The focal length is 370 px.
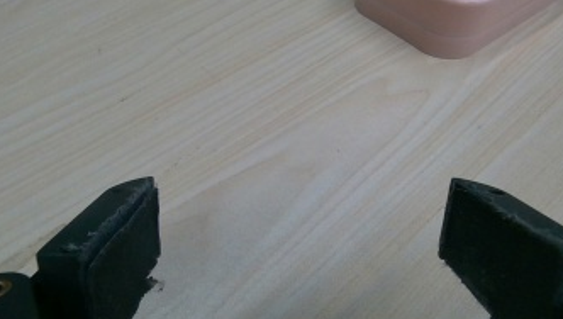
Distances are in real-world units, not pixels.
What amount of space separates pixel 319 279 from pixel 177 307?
5.6 cm

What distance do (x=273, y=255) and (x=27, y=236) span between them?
11.0 cm

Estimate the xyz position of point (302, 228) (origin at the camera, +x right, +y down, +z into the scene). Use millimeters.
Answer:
(9, 29, 156)

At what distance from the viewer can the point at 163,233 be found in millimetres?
157

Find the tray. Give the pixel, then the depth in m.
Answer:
[451, 24], 0.200 m

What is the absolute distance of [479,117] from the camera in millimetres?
189

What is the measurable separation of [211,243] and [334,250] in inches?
2.04

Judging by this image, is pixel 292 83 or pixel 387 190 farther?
pixel 292 83

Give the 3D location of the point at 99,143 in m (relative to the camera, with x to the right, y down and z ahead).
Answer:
(-0.094, -0.008, 0.187)

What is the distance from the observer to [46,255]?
0.196 feet

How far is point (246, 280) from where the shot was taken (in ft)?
0.472

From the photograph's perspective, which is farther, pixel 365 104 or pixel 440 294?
pixel 365 104

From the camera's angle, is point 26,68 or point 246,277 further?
point 26,68

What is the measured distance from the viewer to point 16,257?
152 millimetres

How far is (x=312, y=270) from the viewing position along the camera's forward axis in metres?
0.146

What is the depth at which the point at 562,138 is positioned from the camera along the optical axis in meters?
0.179

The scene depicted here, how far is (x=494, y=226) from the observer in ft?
0.264

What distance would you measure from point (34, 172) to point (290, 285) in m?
0.138
